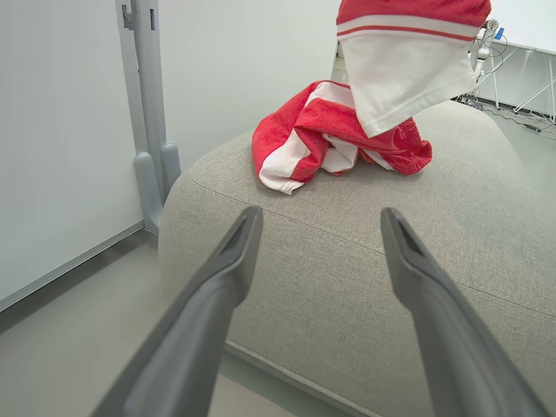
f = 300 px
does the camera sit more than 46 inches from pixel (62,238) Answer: no
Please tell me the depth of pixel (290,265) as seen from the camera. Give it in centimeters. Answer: 32.5
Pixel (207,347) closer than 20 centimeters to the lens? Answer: yes
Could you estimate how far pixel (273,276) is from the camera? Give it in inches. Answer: 13.2
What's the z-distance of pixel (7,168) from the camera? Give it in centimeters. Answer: 44.6
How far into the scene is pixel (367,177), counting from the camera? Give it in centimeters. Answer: 36.7
